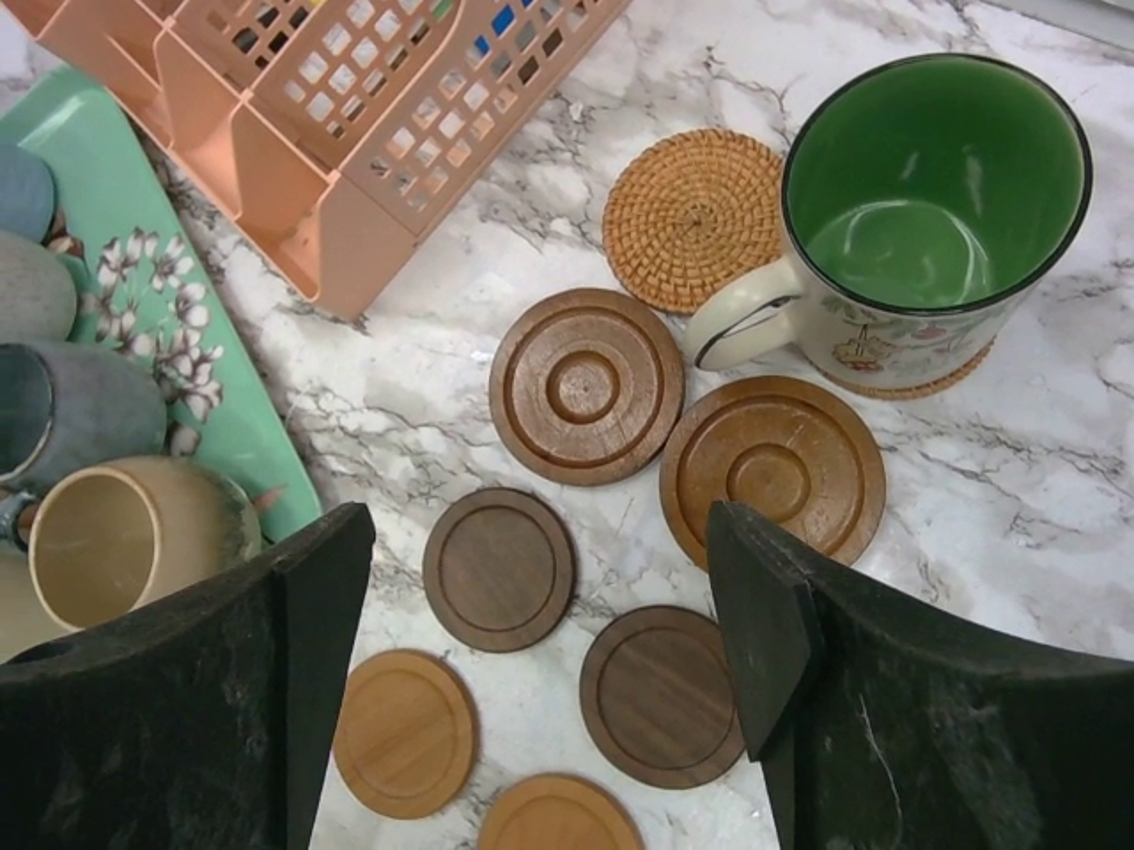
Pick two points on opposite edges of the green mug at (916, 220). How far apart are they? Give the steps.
Actual size ≈ 14.1 cm
Endpoints: (826, 376), (1006, 65)
Apparent size = √((1006 − 826)² + (376 − 65)²) = 359 px
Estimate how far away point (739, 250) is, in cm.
37.4
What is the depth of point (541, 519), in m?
0.380
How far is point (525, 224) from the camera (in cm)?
41.6
